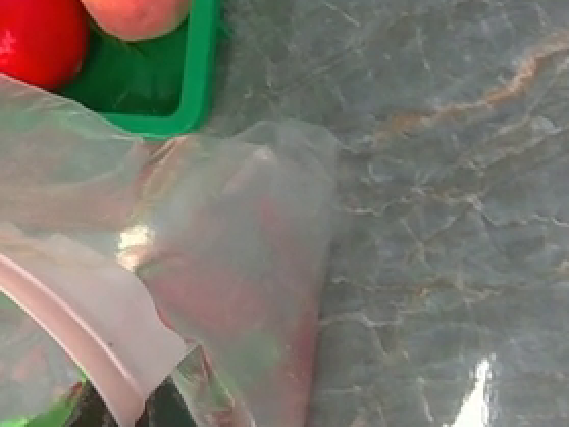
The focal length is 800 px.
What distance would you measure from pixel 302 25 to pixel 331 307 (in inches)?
6.00

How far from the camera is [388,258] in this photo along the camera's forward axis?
0.432 m

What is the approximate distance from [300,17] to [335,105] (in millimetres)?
52

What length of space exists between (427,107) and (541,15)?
6.8 centimetres

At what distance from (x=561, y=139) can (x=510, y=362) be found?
0.367 feet

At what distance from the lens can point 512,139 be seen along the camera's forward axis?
42.4 cm

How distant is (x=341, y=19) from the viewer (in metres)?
0.442

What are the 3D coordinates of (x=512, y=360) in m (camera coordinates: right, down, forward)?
(0.112, 0.074, 0.419)

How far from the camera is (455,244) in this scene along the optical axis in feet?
1.398

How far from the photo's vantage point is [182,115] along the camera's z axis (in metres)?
0.390

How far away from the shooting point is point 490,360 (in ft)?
1.380

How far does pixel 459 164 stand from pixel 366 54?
75 millimetres

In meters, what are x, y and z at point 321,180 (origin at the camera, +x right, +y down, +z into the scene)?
(0.018, -0.017, 0.440)

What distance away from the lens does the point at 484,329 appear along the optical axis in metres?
0.422

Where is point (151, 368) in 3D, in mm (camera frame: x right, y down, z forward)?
(-21, 25, 125)

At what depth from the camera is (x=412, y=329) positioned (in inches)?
16.85

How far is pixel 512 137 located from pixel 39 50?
0.804 feet

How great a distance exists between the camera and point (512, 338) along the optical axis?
42.0 centimetres
